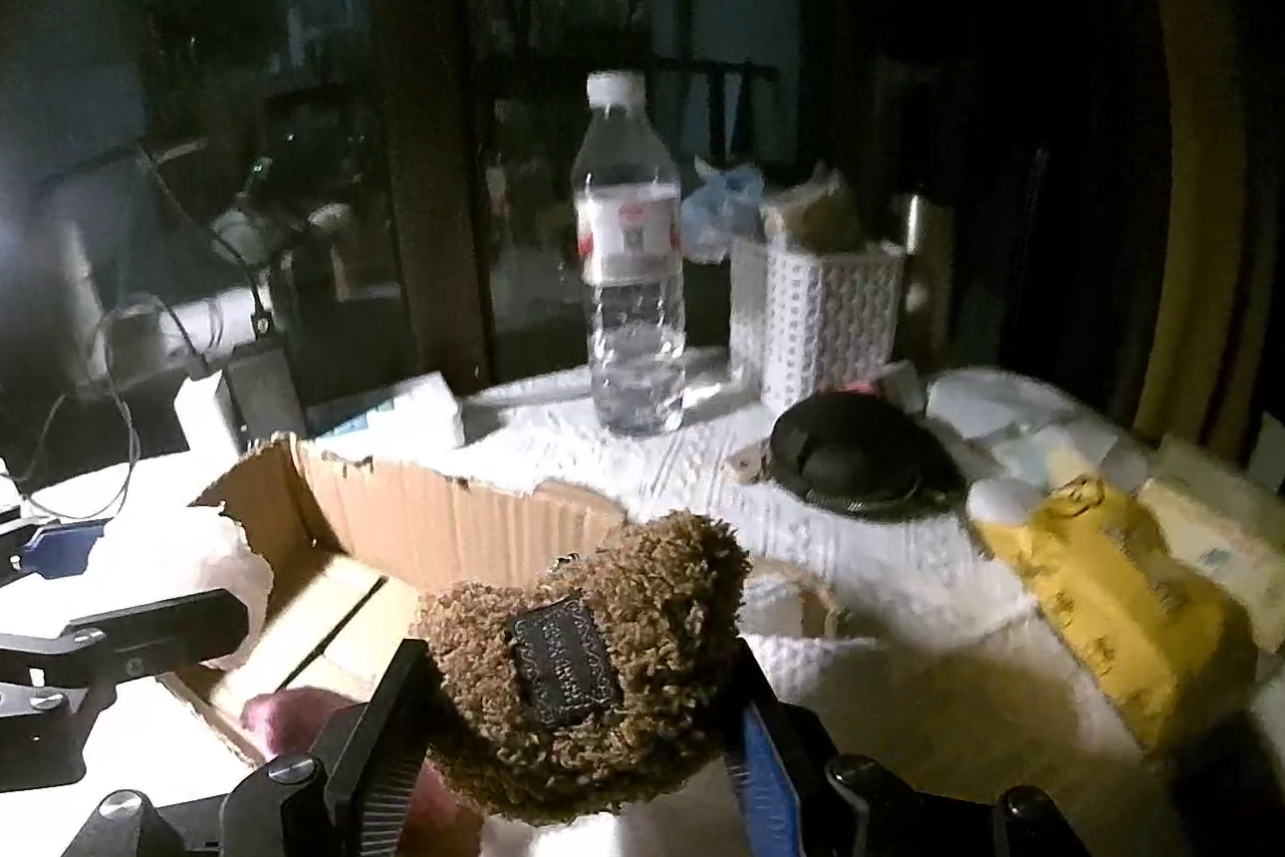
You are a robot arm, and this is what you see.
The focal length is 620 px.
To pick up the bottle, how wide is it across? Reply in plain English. Edge to edge, the bottle spans 5.8 centimetres.
